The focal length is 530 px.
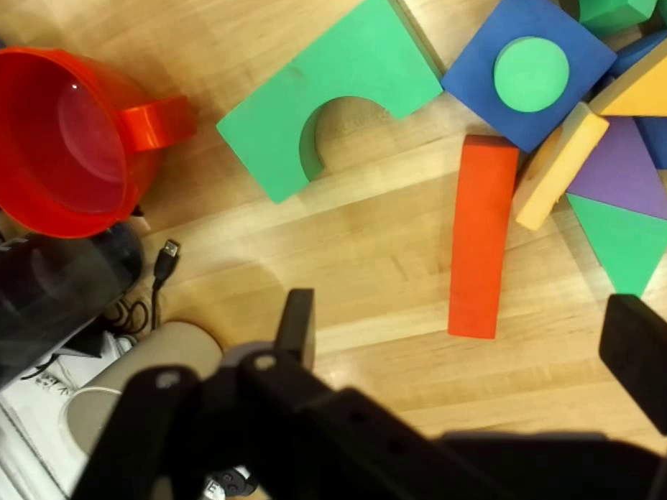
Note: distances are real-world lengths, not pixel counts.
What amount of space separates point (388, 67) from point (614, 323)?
242mm

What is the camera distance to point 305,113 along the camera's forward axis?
37.0 cm

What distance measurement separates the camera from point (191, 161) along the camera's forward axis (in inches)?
17.85

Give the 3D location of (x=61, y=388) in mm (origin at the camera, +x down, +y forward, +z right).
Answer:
(143, 561, -280)

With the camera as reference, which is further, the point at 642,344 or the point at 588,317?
the point at 588,317

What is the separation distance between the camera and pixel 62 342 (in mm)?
424

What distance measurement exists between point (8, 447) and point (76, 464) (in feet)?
0.269

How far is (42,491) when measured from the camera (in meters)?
0.620

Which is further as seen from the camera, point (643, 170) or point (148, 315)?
point (148, 315)

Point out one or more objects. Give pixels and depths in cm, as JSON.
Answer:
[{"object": "wooden table", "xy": [364, 245], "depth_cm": 44.0}, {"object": "blue block", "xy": [471, 76], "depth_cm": 32.9}, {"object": "green arch", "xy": [320, 76], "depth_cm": 35.7}, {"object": "upright green cylinder", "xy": [531, 75], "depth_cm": 27.6}, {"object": "red block", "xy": [482, 238], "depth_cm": 37.1}]

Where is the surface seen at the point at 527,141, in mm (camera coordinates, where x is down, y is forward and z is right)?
(-70, 337, 126)

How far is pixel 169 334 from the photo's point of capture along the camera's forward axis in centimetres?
50.3

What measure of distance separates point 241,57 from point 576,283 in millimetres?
311

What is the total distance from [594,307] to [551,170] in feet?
0.517

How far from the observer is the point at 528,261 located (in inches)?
15.90

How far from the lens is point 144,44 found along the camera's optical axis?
16.62 inches

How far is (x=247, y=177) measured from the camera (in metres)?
0.445

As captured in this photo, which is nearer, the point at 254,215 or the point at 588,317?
the point at 588,317
